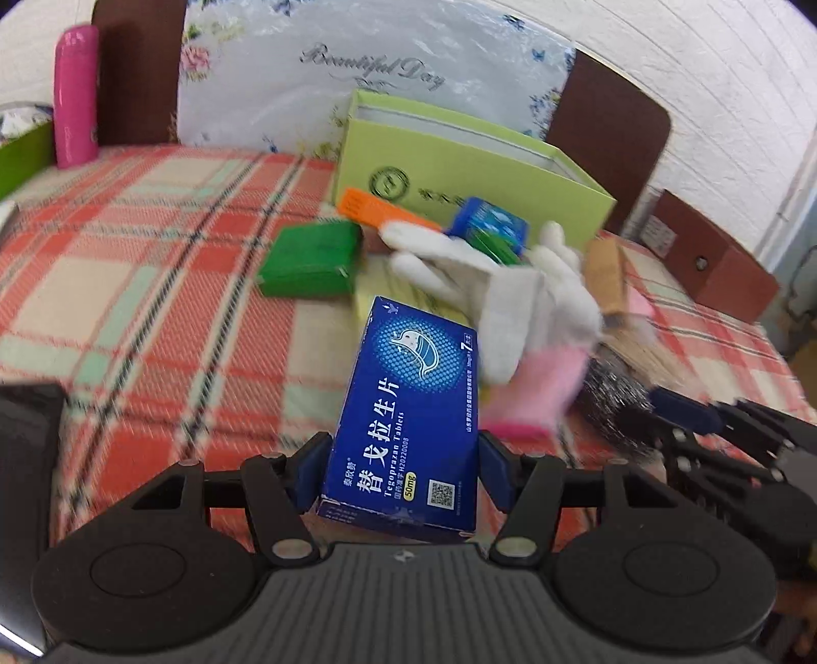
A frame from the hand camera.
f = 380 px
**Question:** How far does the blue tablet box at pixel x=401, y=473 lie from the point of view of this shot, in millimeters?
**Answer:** 122

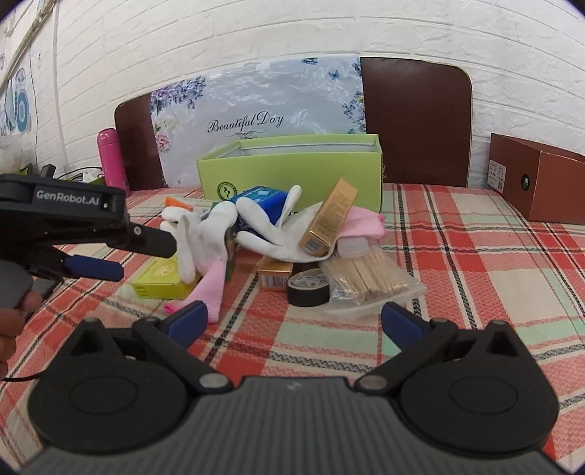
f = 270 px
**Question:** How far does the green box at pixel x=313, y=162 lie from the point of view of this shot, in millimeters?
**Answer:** 351

